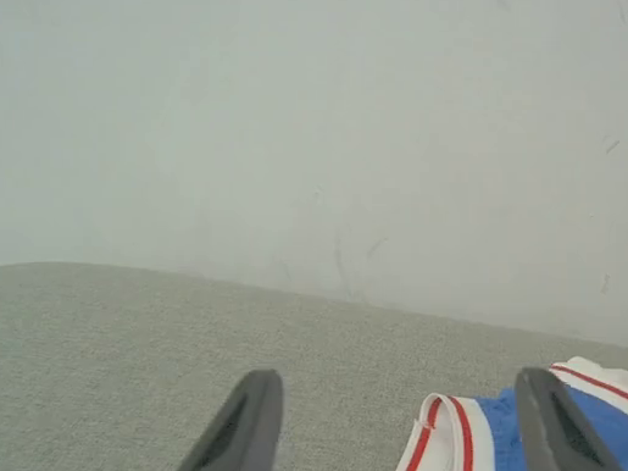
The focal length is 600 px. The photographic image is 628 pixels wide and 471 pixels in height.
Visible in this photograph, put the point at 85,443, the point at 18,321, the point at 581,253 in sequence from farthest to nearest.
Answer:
the point at 581,253
the point at 18,321
the point at 85,443

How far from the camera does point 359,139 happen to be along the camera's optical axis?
1.860 ft

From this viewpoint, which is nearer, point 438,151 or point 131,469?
point 131,469

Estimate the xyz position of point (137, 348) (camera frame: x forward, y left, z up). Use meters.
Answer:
(0.385, 0.107, -0.070)

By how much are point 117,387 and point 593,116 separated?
1.368ft

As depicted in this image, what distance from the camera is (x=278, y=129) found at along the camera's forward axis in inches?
23.10

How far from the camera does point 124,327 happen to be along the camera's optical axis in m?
0.41

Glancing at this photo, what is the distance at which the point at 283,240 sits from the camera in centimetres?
63.0

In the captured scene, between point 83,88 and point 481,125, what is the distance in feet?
1.24

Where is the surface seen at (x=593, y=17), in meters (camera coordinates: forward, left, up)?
(0.468, -0.220, 0.175)

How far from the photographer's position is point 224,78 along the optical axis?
583 mm

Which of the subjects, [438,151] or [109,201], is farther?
[109,201]

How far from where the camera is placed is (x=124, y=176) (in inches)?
25.80

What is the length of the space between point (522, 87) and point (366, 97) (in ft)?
0.45

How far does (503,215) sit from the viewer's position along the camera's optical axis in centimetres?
55.1

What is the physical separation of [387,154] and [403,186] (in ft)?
0.11

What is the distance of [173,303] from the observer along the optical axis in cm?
45.4

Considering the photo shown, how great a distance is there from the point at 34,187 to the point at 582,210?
0.56 metres

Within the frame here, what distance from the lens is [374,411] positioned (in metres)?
0.31

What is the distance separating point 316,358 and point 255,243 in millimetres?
285

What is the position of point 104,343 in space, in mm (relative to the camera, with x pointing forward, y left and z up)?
(392, 128, -68)

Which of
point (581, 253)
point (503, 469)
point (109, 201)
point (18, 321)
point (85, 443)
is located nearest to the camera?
point (503, 469)

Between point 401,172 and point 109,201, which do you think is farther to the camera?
point 109,201
